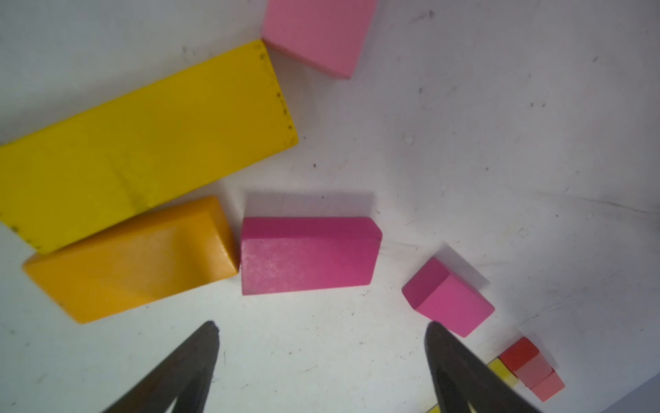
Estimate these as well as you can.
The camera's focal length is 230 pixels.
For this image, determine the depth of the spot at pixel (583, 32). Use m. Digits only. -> 0.099
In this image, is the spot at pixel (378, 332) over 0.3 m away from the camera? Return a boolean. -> false
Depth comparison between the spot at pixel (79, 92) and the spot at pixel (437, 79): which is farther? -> spot at pixel (437, 79)
